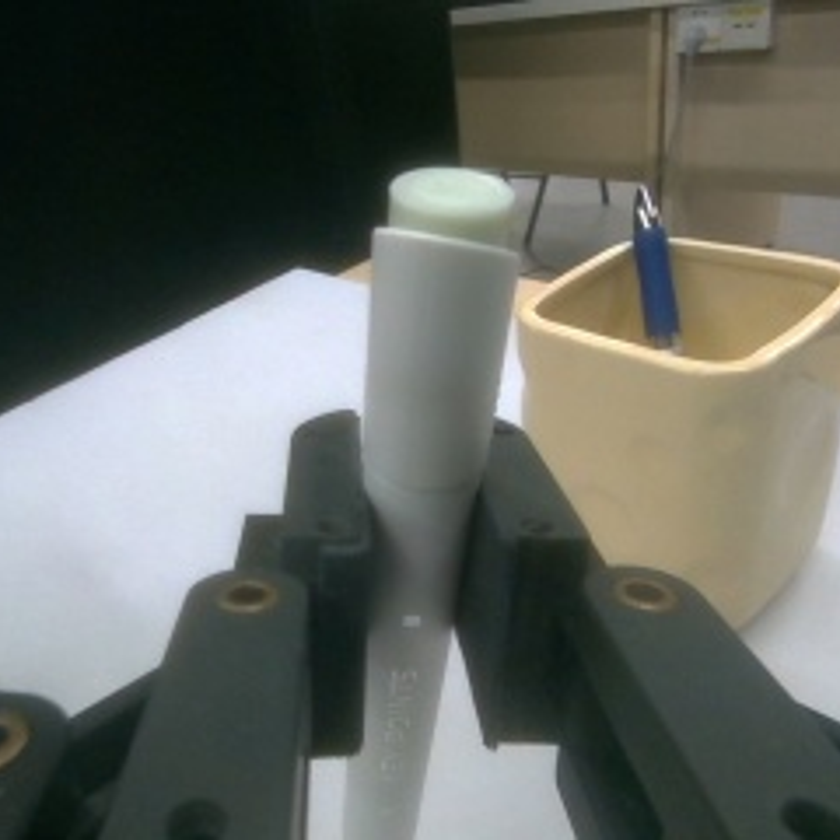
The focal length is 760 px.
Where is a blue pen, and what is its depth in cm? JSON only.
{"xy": [649, 236], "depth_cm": 26.9}
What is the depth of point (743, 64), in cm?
138.3
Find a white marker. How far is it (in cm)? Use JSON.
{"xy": [442, 257], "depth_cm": 7.0}
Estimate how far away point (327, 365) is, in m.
0.488
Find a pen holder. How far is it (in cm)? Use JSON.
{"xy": [684, 442], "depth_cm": 21.4}
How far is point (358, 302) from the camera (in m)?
0.560
